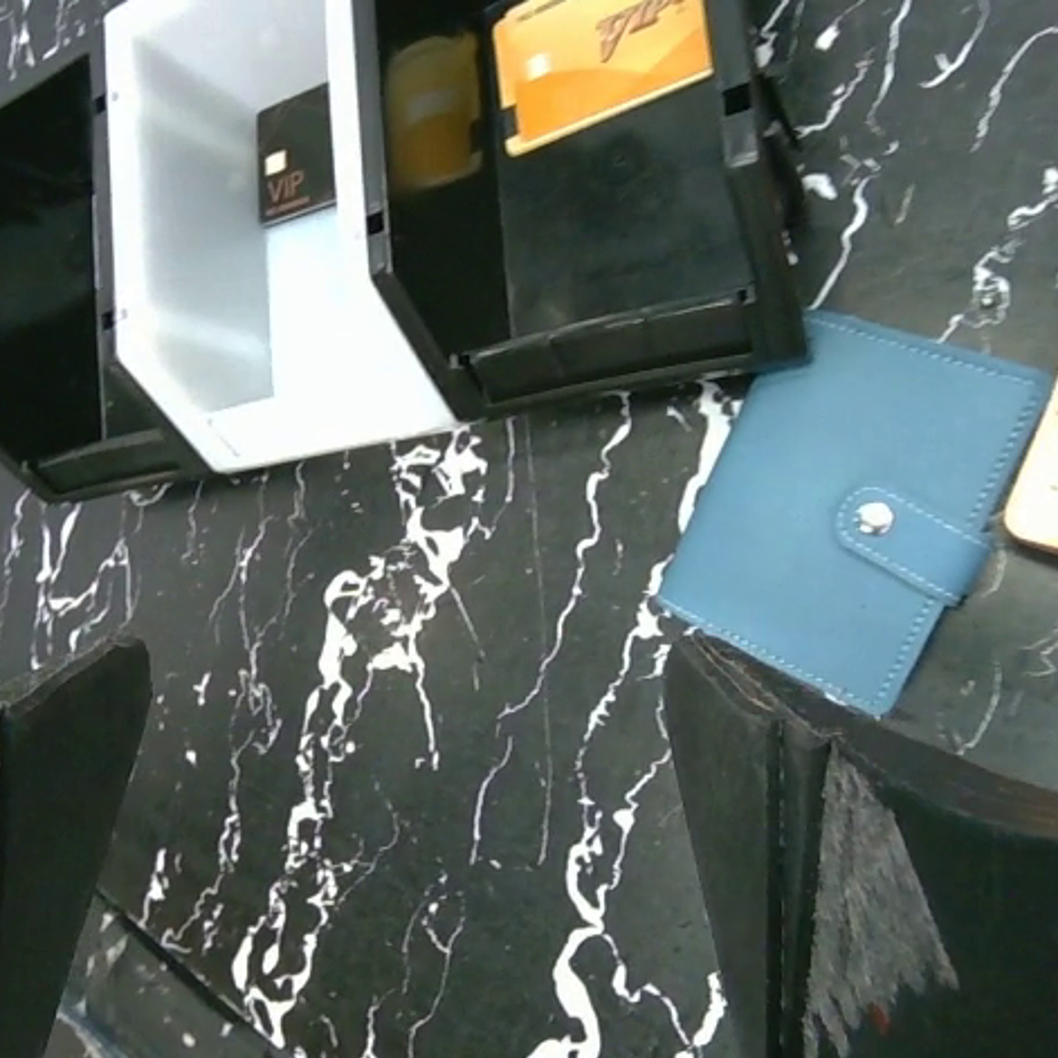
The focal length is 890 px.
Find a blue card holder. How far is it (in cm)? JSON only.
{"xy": [852, 493], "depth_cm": 25.7}
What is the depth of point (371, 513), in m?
0.37
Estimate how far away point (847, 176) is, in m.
0.28
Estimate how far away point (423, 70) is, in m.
0.30
